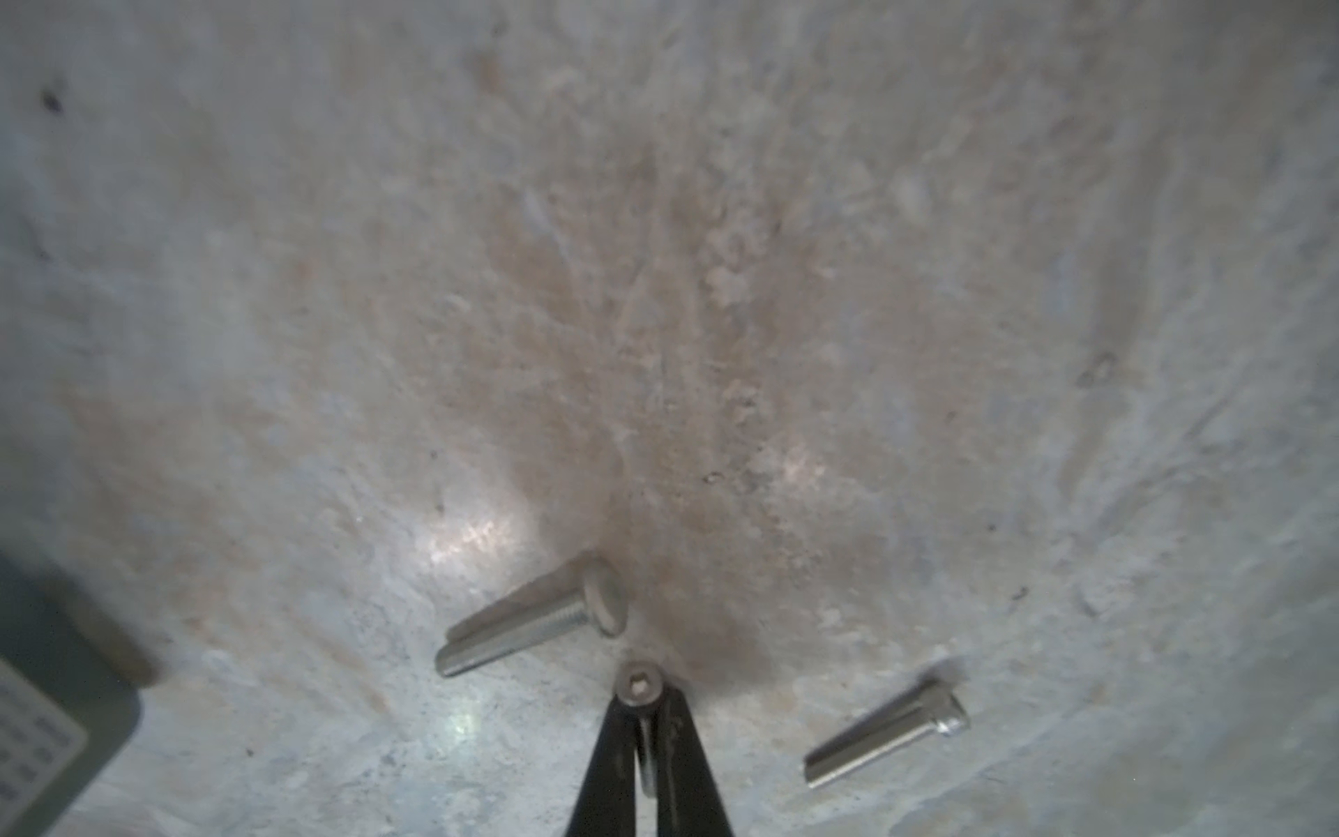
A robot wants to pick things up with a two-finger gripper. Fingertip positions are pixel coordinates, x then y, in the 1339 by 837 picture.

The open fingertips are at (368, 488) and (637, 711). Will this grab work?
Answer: No

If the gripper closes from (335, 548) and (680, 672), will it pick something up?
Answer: No

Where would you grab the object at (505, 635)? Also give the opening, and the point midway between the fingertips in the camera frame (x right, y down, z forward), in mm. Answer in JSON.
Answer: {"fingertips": [[372, 668], [689, 552]], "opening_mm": 62, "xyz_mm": [-22, 26, 81]}

